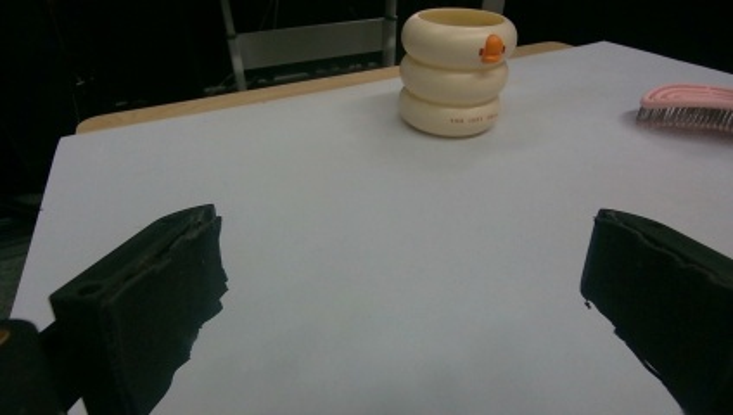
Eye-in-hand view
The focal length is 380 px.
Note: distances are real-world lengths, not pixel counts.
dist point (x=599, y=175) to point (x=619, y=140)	79 millimeters
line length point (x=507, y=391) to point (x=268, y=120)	332 millimeters
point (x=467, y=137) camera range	366 millimeters
